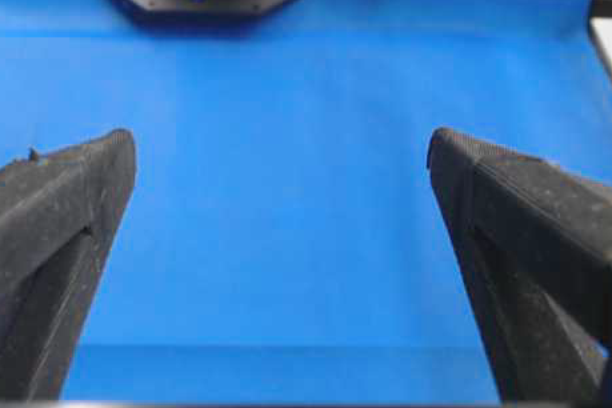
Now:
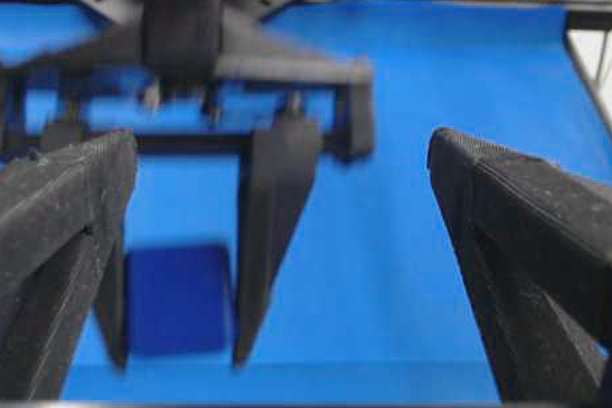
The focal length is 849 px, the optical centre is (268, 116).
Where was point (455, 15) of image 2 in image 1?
[477, 1]
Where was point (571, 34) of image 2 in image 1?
[594, 21]
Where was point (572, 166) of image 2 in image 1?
[593, 154]
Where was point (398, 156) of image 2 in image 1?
[417, 142]
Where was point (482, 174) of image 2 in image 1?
on the gripper
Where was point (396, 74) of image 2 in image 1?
[417, 59]
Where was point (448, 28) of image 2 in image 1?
[470, 14]
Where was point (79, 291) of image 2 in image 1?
on the gripper
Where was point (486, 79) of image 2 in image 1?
[507, 66]
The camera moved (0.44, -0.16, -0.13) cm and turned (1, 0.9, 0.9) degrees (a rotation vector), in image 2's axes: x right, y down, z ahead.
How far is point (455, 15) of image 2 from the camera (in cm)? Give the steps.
In image 1: (477, 1)
Lens distortion: small
With the camera's turn undone = (477, 1) rotated by (-1, -0.9, -0.9) degrees = (461, 13)
Shift in x = 461 - 455 = 6 px, too small to triangulate
Depth ≈ 68.3 cm
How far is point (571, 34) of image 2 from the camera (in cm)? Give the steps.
In image 1: (594, 21)
Lens distortion: small
With the camera's turn undone = (594, 21) rotated by (-1, -0.9, -0.9) degrees = (577, 32)
Shift in x = 577 - 571 = 6 px, too small to triangulate
Depth ≈ 71.0 cm
